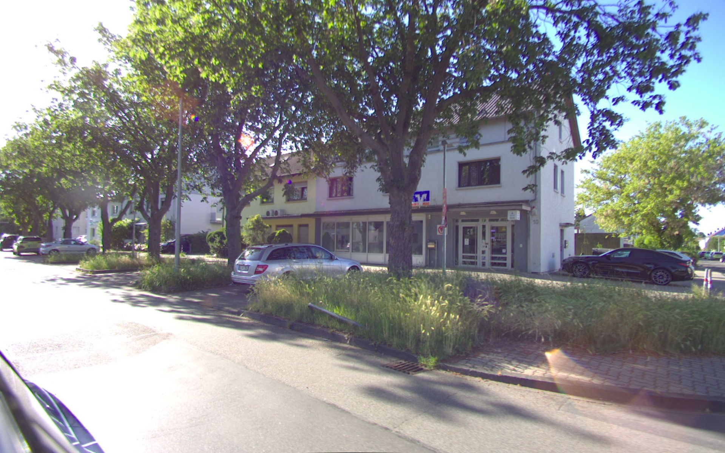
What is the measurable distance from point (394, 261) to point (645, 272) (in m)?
13.0

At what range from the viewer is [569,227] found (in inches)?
807

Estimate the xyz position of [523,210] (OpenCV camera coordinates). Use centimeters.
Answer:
(726, -63, 1643)

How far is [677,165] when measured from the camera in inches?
1189

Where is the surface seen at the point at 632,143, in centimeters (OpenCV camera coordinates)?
(2464, -712, 3366)

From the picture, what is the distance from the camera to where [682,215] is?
3072cm

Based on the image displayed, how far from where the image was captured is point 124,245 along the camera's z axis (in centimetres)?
4206

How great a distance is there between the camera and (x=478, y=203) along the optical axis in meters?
18.6

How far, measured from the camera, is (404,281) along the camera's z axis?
7141 mm

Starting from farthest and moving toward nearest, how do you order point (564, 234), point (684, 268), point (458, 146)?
point (564, 234) > point (684, 268) > point (458, 146)

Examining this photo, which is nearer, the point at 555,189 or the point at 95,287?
the point at 95,287

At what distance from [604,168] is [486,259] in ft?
74.3

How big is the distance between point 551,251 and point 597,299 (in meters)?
12.4

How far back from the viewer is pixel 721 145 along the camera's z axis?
3045 cm

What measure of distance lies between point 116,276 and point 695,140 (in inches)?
1714

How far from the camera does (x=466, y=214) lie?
734 inches

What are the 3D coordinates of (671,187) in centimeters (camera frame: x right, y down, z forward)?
(2403, -277, 2873)

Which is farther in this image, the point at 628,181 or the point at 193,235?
the point at 193,235

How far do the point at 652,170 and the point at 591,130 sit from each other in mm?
27135

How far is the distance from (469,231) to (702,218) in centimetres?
2307

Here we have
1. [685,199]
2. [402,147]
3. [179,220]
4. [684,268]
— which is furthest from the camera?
[179,220]

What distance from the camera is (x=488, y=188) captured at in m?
18.3

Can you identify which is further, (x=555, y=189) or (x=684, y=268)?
(x=555, y=189)
